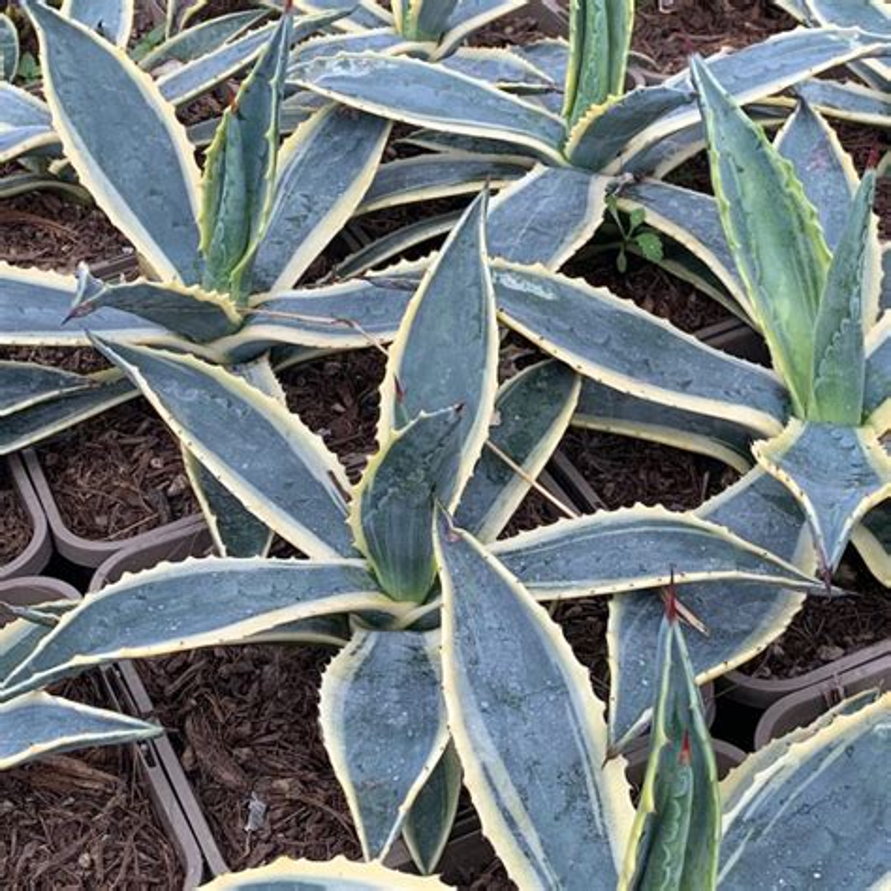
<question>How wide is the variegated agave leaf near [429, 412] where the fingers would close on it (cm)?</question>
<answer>approx. 5 cm</answer>
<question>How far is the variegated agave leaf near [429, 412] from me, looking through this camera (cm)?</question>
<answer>approx. 101 cm</answer>
